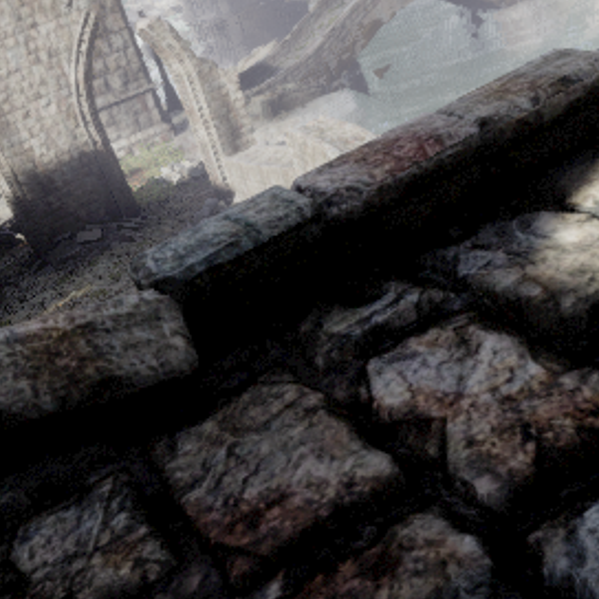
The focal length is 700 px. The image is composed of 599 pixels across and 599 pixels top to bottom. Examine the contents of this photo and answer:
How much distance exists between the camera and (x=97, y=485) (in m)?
1.69

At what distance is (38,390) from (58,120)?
2056 centimetres

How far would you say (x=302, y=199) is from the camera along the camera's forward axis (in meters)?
2.15

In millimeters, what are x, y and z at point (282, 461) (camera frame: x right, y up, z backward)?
(-39, -378, -1584)

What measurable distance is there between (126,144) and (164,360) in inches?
1247

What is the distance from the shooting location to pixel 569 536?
1.21m

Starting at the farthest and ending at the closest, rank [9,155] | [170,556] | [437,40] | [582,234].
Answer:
[437,40], [9,155], [582,234], [170,556]

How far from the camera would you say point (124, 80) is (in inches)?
1232

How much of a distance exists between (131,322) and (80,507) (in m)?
0.52

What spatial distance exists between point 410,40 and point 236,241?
153 ft

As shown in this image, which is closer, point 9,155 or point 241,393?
point 241,393

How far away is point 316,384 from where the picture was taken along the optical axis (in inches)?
71.2

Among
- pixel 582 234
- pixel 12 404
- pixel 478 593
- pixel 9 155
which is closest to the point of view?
pixel 478 593

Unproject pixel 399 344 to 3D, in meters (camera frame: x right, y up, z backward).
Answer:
(0.26, -0.13, -1.86)

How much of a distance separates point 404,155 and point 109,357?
106cm

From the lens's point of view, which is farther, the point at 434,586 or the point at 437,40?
the point at 437,40

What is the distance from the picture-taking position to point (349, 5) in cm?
3622

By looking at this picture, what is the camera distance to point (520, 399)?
155 centimetres

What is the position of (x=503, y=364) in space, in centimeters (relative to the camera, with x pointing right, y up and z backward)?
(48, -16, -168)

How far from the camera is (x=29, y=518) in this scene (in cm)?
165

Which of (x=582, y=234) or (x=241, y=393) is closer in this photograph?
(x=241, y=393)

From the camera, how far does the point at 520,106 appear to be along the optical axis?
2348 millimetres

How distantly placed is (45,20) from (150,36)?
9.26 ft
